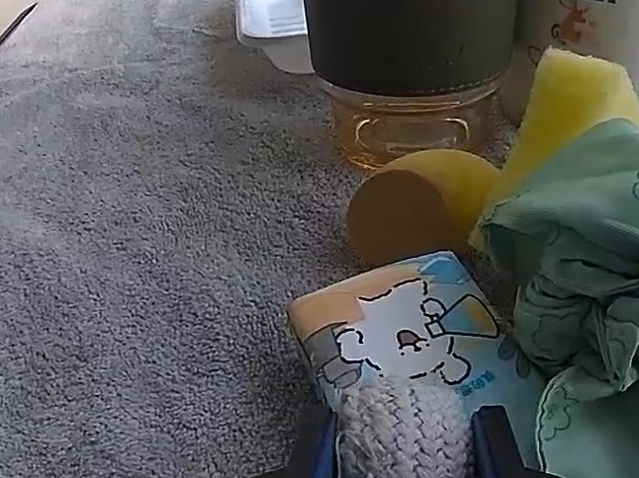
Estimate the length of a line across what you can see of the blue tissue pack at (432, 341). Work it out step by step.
True size ≈ 6.6 cm
Endpoints: (295, 301), (531, 370)
Apparent size = √((531 − 295)² + (370 − 301)²) = 246 px
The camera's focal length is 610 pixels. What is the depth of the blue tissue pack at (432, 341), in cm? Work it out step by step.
Distance from the camera = focal length × true size / apparent size = 610 × 6.6 / 246 = 16.4 cm
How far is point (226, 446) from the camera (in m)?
0.164
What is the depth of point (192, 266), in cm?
21.7
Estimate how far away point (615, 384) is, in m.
0.130
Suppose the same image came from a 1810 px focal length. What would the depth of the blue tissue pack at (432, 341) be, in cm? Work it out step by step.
Distance from the camera = focal length × true size / apparent size = 1810 × 6.6 / 246 = 48.6 cm
